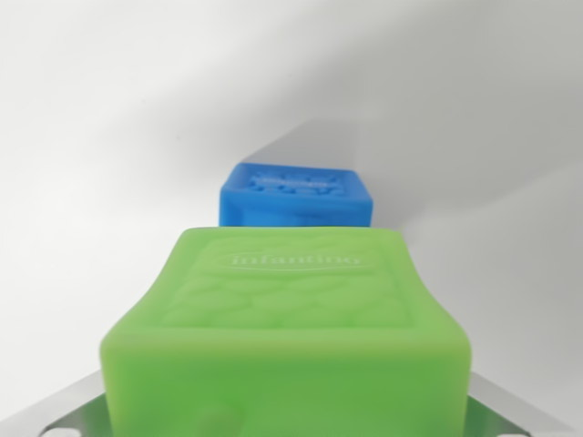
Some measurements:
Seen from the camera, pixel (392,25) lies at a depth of 0.19 m.
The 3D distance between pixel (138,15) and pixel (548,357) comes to 0.25 m.
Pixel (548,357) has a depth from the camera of 0.23 m.
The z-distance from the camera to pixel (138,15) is 0.19 m.
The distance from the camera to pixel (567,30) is 0.19 m.
